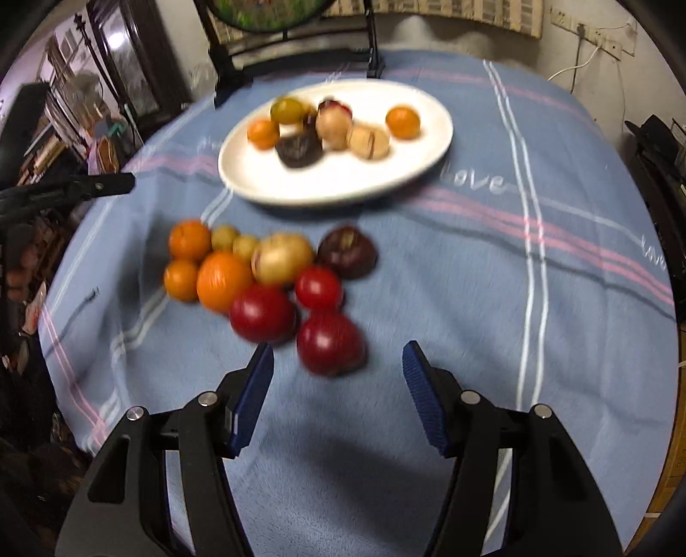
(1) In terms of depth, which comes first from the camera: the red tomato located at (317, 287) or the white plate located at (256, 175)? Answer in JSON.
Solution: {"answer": "red tomato"}
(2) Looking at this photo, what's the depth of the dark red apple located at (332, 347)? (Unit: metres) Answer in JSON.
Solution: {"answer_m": 0.135}
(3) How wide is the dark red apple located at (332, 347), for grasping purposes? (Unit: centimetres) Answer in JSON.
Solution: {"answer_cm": 3.6}
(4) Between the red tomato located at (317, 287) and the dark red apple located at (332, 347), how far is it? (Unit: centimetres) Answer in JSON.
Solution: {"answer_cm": 4.1}
